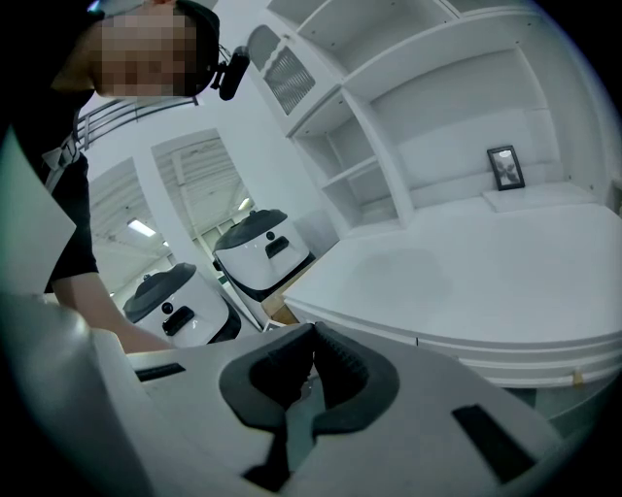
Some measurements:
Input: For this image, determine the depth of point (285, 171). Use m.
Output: The camera is 1.030 meters from point (285, 171).
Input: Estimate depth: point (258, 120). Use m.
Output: I'd say 0.906 meters.
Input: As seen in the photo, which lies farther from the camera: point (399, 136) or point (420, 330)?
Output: That would be point (399, 136).
